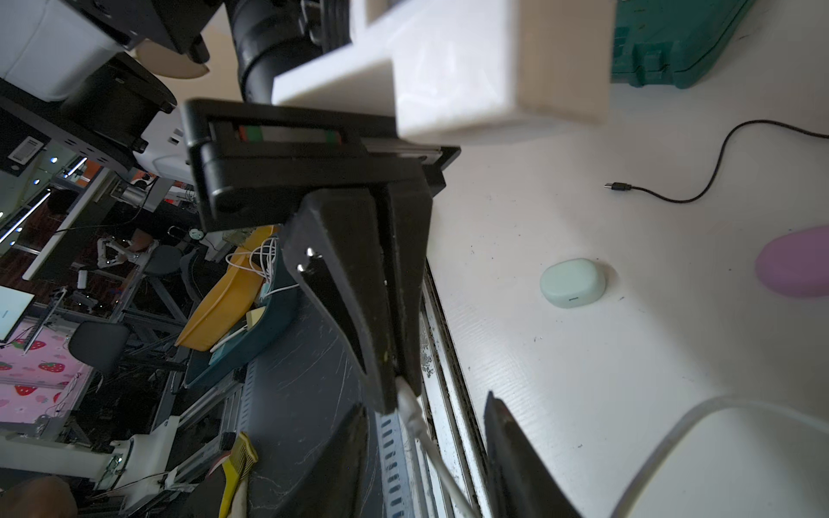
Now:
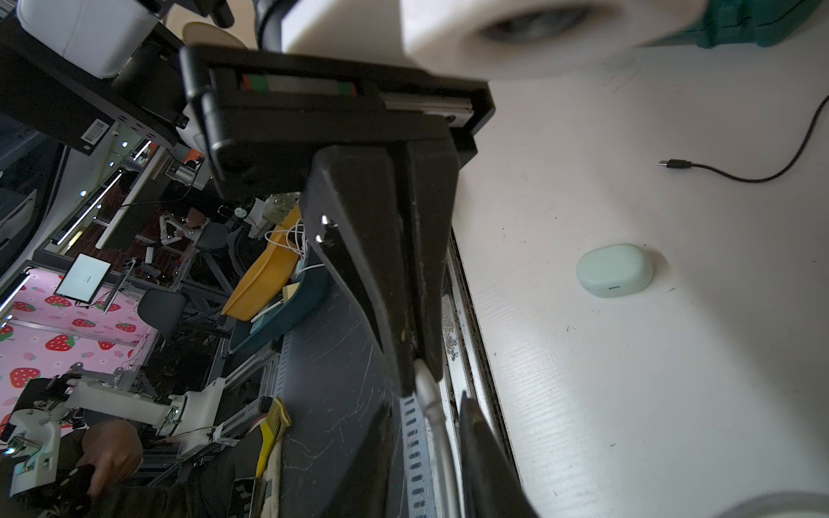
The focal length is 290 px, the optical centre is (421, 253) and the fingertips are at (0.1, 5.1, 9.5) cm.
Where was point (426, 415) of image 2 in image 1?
[408, 429]
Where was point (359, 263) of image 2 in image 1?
[345, 292]
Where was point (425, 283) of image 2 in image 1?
[404, 307]
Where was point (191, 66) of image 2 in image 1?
[191, 119]
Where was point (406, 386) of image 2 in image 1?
[388, 404]
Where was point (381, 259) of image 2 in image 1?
[365, 287]
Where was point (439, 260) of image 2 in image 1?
[417, 285]
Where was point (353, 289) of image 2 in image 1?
[336, 315]
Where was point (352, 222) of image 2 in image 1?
[339, 255]
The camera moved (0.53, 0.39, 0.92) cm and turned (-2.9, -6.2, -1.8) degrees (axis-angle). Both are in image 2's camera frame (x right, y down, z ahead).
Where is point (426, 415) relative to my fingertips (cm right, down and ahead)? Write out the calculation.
Same point in image 1: (408, 429)
Lens distortion: small
Corrected for the turn = (408, 429) rotated by (2.9, 6.2, 1.8) degrees = (434, 410)
Disparity in x = 434 - 426 = 8 px, too small to triangulate
Estimated depth ~ 10.0 cm
Right of the camera ~ 0.2 cm
Down from the camera ~ 5.2 cm
Offset = (right, down, depth) - fingertips = (0.2, 5.2, 10.0) - (0.1, 5.1, 9.5) = (0.1, 0.1, 0.5) cm
Between the fingers? yes
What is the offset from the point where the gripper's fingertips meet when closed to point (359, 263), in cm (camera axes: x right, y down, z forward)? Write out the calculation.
Same point in image 1: (345, 292)
Lens distortion: small
Corrected for the turn = (345, 292) rotated by (2.9, 6.2, 1.8) degrees = (377, 275)
Disparity in x = 377 - 359 = 18 px
Pixels from centre = 377 - 421 = -44 px
Depth = (focal length * move right - pixels from centre * move ahead) / disparity = (290 * 0.53 - (-44) * 0.92) / 18 = (153.7 - (-40.48)) / 18 = 194.18 / 18 = 10.8 cm
Right of the camera = (x - centre x) * depth / focal length = (359 - 421) * 10.8 / 290 = -2.3 cm
Down from the camera = (y - centre y) * depth / focal length = (263 - 253) * 10.8 / 290 = 0.4 cm
Offset = (right, down, depth) - fingertips = (-2.3, 0.4, 10.8) - (0.1, 5.1, 9.5) = (-2.4, -4.7, 1.3) cm
Between the fingers? no
